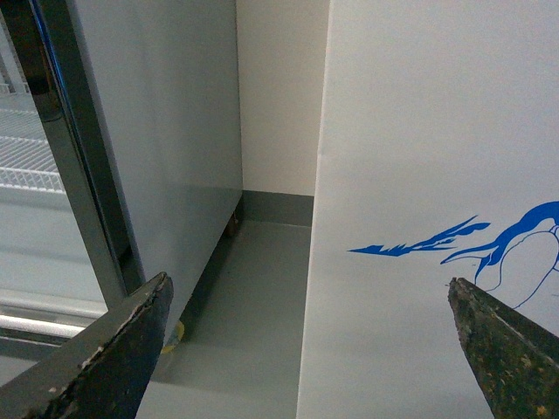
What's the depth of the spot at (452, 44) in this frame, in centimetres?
I'd estimate 19.4 centimetres.
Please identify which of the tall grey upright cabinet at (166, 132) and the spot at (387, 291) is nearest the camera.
Pretty sure it's the spot at (387, 291).
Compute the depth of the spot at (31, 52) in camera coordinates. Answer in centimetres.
It's 28.7 centimetres away.
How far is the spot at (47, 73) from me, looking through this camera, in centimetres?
29.6 centimetres.
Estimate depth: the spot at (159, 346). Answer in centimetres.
Looks like 9.2 centimetres.
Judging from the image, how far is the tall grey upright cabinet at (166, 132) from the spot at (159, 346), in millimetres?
Best guess: 441 millimetres.
